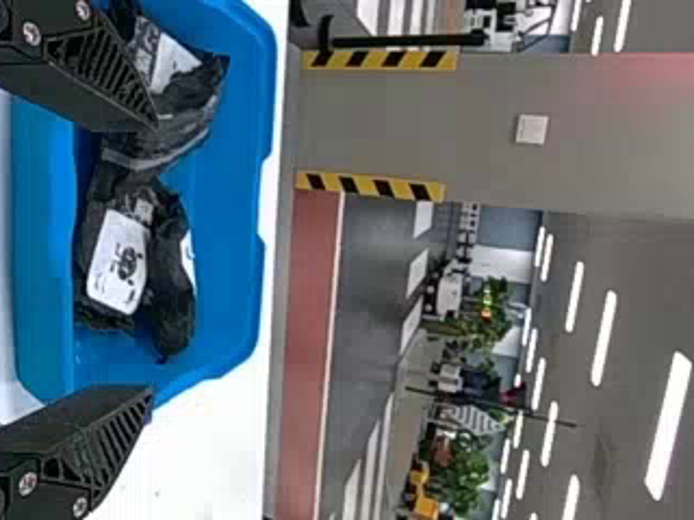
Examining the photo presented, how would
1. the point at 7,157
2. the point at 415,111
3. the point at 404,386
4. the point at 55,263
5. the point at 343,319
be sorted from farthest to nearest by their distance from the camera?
the point at 404,386
the point at 343,319
the point at 415,111
the point at 7,157
the point at 55,263

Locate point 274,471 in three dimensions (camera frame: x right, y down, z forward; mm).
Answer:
(-437, 1265, 2782)

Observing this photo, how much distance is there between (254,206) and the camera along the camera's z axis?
459 mm

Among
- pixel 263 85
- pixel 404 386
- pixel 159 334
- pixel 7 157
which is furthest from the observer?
pixel 404 386

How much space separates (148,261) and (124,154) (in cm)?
9.0

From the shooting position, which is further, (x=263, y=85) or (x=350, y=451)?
(x=350, y=451)

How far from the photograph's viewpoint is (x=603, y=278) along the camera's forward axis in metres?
6.571

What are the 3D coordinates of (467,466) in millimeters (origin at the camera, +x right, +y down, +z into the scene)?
(2755, 4782, 10925)

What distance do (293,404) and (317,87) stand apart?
198.1 centimetres

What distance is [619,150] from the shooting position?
208.9 centimetres

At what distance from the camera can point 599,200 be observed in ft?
7.005

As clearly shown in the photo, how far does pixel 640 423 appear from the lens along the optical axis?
15.439 feet

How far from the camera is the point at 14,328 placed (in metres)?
0.300

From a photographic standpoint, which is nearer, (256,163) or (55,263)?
(55,263)

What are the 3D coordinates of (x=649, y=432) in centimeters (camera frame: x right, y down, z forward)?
(282.0, 161.5, 448.9)

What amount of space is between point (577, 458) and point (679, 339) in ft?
11.187

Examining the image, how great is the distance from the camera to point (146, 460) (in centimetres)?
45.0

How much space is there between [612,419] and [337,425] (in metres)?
3.486

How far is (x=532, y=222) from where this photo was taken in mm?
11636

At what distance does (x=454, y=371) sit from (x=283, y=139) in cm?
894.3

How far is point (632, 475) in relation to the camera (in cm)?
473.7

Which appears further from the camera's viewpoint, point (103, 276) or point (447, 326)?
point (447, 326)

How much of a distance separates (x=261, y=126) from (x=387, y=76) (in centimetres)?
207.1
